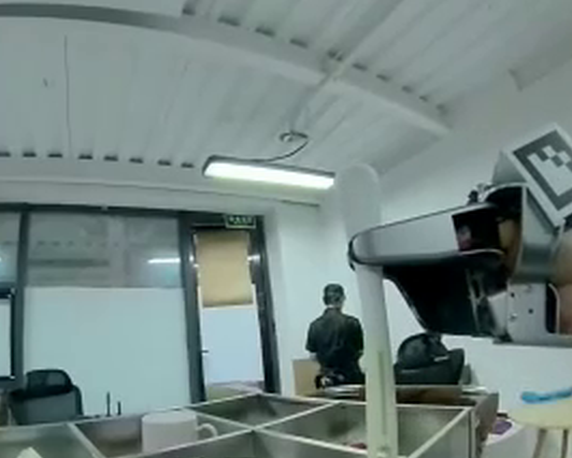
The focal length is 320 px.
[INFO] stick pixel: 379,377
